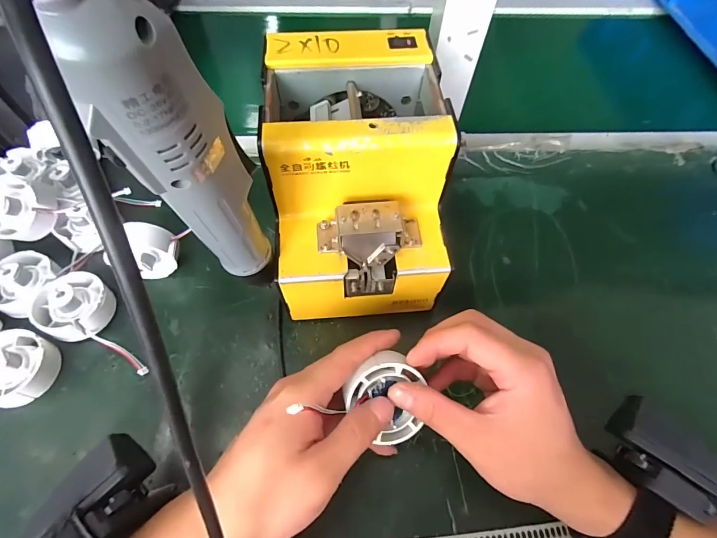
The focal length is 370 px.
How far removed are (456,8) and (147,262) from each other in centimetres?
32.9

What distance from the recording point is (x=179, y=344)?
0.299 m

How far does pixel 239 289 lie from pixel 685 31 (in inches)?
29.29

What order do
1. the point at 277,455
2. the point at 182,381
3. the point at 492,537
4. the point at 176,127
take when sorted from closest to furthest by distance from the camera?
the point at 176,127
the point at 277,455
the point at 492,537
the point at 182,381

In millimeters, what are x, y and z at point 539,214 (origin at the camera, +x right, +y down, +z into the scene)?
(191, -57, 384)

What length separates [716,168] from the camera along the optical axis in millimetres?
411

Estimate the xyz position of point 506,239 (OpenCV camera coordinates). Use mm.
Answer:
(149, -30, 369)

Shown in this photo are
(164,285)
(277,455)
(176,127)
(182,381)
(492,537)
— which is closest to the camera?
(176,127)

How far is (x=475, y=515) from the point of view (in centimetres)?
24.9

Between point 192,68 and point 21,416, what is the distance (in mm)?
307

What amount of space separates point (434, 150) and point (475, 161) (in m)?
0.201

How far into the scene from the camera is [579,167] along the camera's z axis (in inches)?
16.07

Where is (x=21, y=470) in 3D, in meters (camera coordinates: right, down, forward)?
(-0.239, 0.143, 0.259)

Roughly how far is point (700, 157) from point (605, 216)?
146mm

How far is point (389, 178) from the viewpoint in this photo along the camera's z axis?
0.830ft

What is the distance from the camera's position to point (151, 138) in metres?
0.125

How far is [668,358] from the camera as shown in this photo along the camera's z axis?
31.2 centimetres

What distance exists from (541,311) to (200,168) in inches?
11.69

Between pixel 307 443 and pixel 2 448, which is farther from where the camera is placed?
pixel 2 448

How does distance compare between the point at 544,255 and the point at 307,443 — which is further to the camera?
the point at 544,255

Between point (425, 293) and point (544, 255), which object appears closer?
point (425, 293)

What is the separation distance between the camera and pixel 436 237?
0.883ft

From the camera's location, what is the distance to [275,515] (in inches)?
7.26
